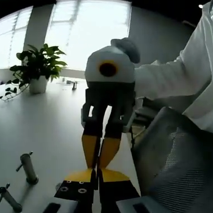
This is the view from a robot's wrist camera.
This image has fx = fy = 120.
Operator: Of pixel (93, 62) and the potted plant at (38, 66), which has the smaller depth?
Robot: pixel (93, 62)
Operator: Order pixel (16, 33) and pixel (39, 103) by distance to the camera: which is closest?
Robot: pixel (39, 103)
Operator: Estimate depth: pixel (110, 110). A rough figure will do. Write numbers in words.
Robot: sixty-four centimetres
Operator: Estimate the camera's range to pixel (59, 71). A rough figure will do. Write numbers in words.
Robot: eighty-four centimetres
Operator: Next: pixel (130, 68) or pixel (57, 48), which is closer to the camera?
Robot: pixel (130, 68)
